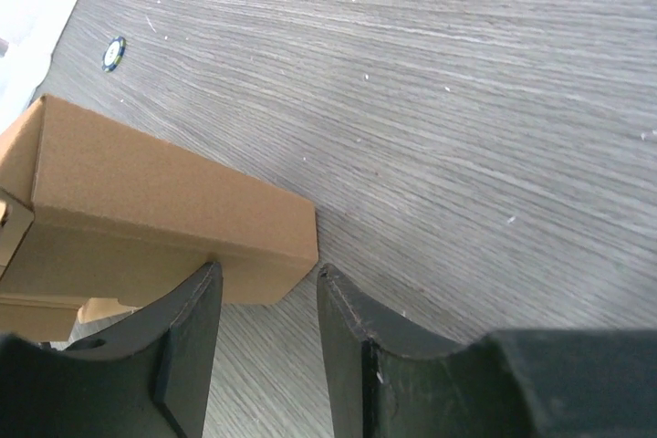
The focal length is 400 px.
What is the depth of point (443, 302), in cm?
15.5
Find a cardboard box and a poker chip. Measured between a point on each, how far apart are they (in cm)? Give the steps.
Cardboard box: at (87, 213), depth ≈ 10.6 cm
Poker chip: at (113, 54), depth ≈ 41.0 cm
Gap across the image ≈ 21.1 cm
Depth gap = 41.0 − 10.6 = 30.4 cm
Total distance = √(gap across the image² + depth gap²) = √(21.1² + 30.4²) = 37.0 cm
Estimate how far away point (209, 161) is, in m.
0.151
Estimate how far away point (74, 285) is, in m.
0.126
